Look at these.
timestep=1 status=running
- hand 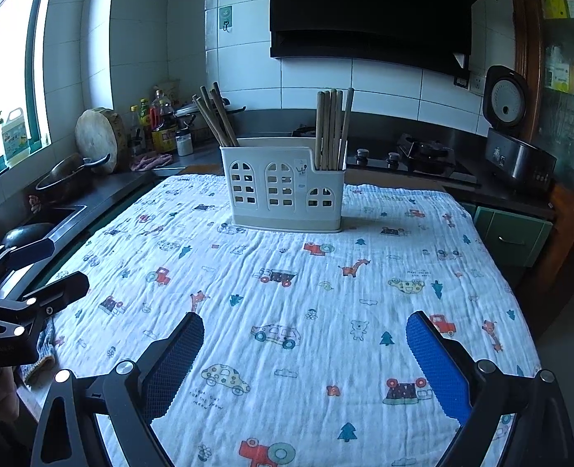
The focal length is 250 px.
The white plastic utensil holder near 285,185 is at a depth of 15.0 in.
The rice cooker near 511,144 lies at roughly 24.2 in from the camera.
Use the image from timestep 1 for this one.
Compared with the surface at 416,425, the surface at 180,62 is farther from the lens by 36.1 in.
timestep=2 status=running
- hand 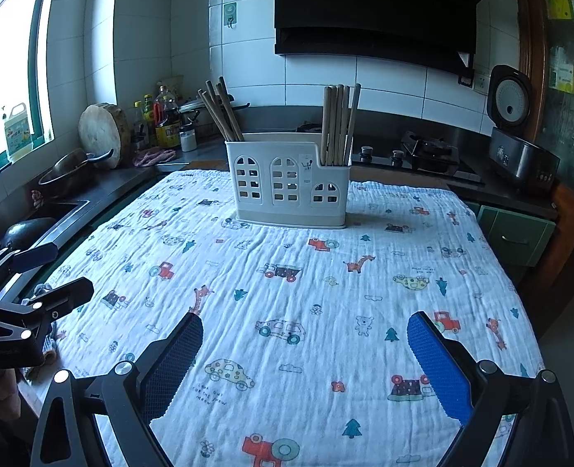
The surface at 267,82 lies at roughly 42.5 in from the camera.
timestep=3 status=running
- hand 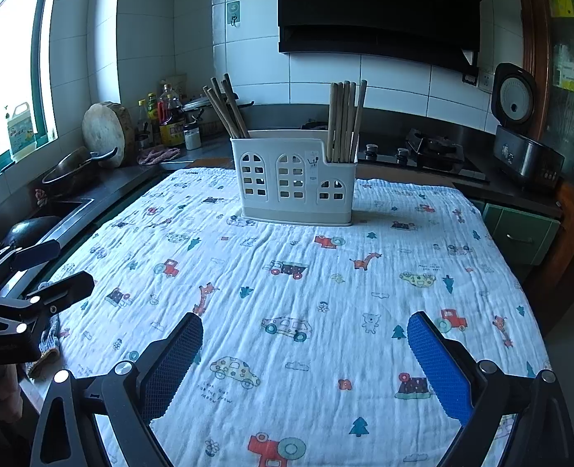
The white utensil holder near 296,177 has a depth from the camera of 14.8 in.
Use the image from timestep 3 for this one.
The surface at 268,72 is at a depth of 41.6 in.
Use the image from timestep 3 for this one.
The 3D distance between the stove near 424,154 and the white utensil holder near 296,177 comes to 26.5 in.
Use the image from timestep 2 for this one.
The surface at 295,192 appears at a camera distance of 15.4 in.
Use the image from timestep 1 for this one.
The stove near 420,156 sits 32.2 in from the camera.
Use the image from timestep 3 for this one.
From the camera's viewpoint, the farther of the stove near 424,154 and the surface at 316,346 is the stove near 424,154.
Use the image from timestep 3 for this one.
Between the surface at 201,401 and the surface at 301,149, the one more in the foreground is the surface at 201,401.
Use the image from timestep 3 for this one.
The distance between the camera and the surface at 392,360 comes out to 8.3 in.
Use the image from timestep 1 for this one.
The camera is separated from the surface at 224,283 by 12.8 in.
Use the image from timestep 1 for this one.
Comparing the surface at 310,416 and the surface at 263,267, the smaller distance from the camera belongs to the surface at 310,416.
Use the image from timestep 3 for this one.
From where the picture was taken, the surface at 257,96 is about 44.9 in away.
